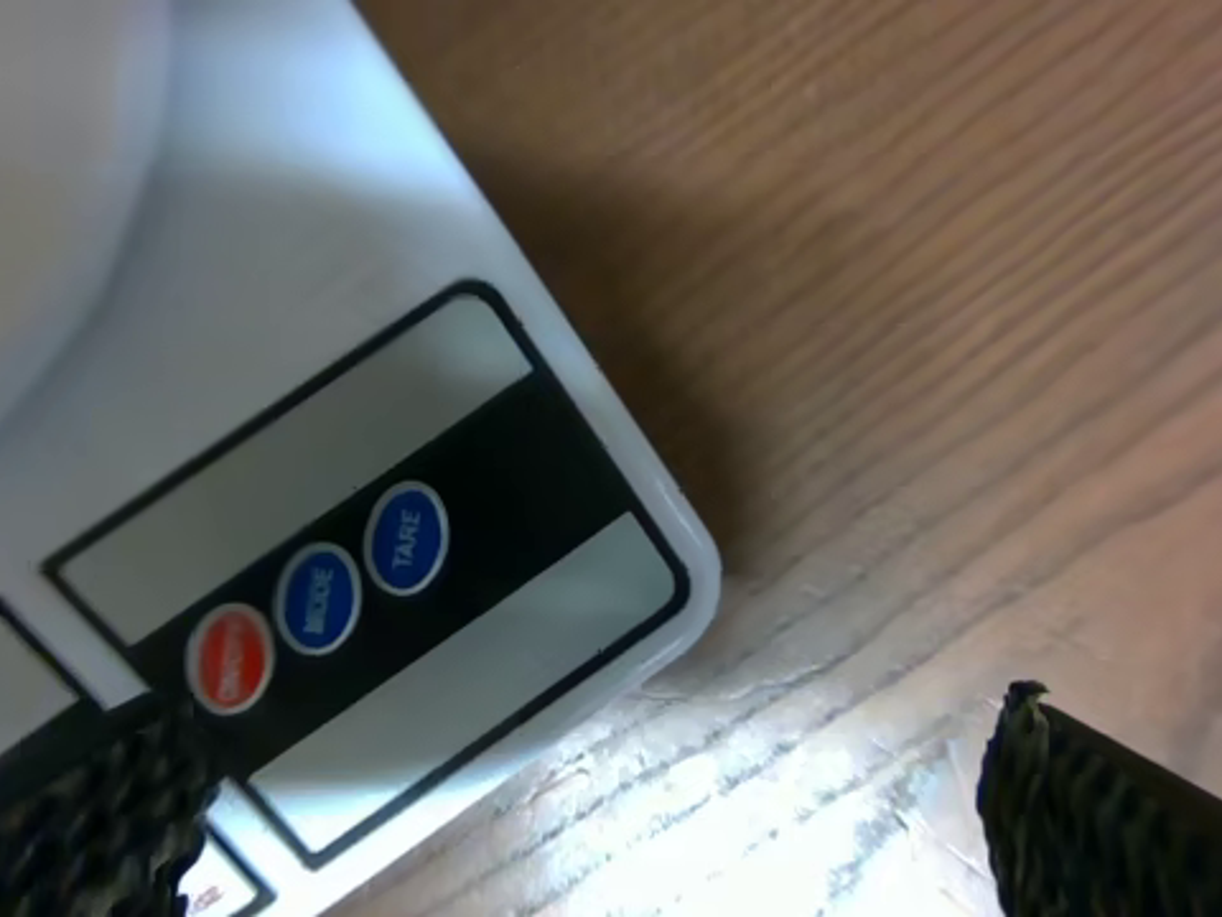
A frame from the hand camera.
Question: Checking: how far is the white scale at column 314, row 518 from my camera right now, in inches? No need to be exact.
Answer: About 4 in.

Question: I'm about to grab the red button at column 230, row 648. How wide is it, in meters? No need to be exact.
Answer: About 0.01 m.

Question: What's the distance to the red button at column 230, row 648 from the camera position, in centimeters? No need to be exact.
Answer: About 11 cm.

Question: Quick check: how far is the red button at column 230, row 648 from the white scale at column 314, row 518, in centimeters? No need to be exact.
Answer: About 2 cm.

